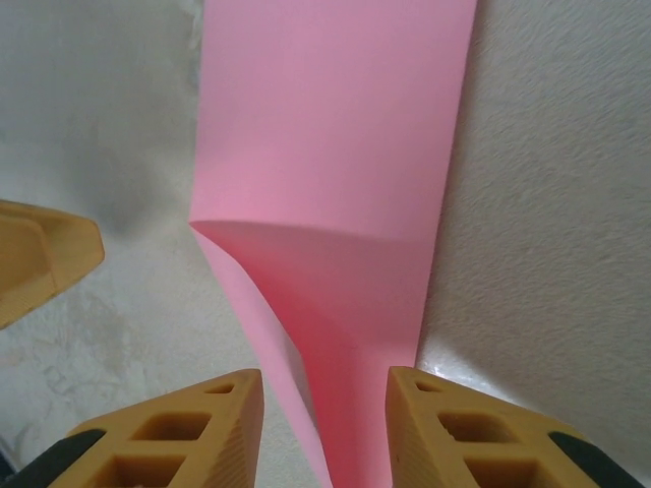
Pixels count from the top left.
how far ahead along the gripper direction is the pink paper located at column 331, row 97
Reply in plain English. Roughly 5.3 centimetres.
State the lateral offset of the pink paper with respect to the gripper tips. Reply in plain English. 0.1 centimetres right, approximately.
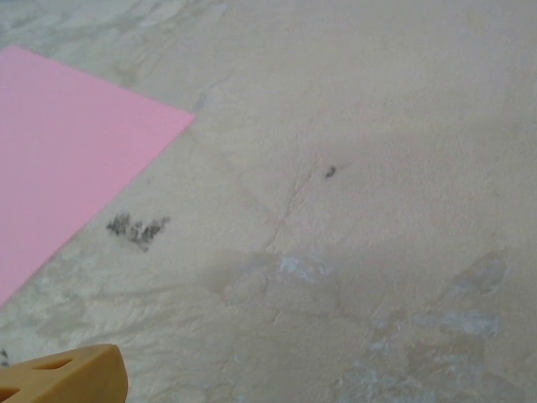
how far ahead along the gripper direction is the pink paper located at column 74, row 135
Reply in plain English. Roughly 17.3 centimetres.
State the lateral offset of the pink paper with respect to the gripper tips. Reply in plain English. 15.6 centimetres left, approximately.
